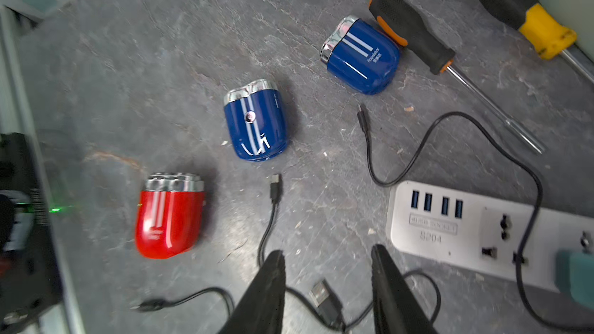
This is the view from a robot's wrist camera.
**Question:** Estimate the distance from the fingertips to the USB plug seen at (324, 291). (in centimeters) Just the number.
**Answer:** 13.2

